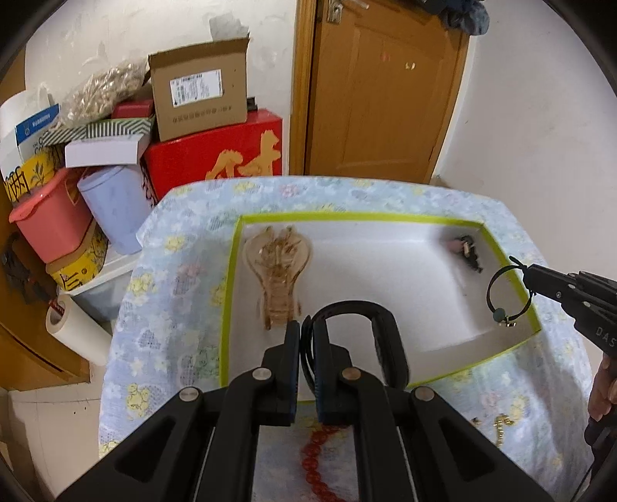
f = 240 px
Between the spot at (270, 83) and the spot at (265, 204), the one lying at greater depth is the spot at (270, 83).
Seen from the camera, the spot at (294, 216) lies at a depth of 21 cm.
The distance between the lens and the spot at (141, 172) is 48 cm.
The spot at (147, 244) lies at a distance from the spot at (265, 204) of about 14 cm.
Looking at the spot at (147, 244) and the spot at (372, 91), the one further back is the spot at (372, 91).
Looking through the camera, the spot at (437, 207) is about 30 cm away.
